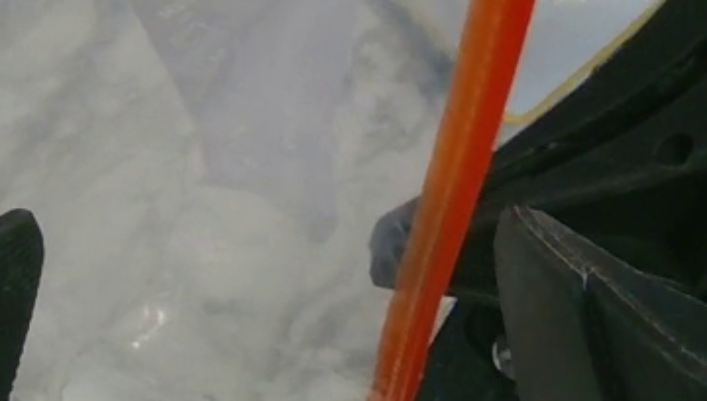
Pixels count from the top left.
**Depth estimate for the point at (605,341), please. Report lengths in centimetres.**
10.1 centimetres

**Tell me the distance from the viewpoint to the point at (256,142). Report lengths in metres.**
0.512 metres

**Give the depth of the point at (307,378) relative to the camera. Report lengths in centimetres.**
48.6 centimetres

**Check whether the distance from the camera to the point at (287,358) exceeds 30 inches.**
No

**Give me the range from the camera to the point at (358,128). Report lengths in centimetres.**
57.2 centimetres

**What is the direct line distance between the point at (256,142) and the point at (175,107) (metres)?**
0.055 metres

